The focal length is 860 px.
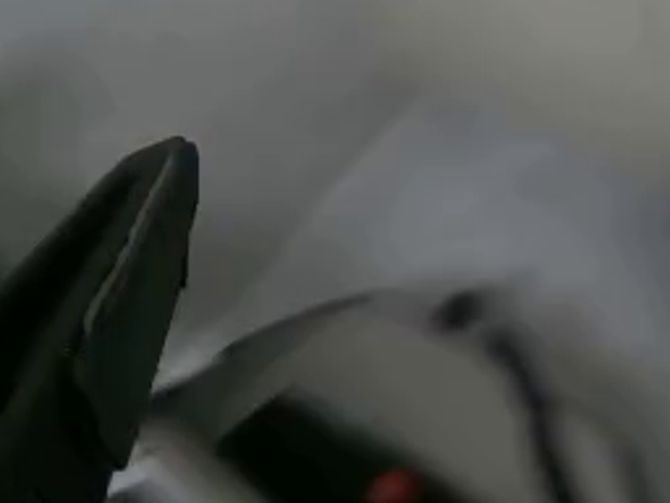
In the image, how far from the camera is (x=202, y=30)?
823mm

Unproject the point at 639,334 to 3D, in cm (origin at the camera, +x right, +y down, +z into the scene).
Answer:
(30.0, 8.3, 81.5)

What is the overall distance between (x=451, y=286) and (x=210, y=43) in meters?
0.368

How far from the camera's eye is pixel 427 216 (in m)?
1.008

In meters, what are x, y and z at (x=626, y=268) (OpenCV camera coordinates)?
(0.300, 0.019, 0.848)

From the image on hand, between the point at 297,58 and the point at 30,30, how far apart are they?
0.898 feet

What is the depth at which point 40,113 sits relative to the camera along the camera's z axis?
30.72 inches

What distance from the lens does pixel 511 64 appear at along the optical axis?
740 millimetres

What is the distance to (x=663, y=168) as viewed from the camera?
0.686 metres

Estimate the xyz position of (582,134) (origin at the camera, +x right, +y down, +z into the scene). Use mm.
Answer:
(226, -105, 751)

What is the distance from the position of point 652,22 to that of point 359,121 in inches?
20.11

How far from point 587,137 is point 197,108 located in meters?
0.385

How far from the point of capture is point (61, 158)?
0.819 meters

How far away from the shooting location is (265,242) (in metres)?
1.122

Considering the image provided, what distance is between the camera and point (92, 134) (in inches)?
32.34

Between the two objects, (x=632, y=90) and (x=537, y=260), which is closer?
(x=632, y=90)

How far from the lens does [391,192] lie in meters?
1.048

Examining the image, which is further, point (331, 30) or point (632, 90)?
point (331, 30)

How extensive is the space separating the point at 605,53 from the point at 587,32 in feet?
0.070

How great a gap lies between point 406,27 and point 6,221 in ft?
1.376
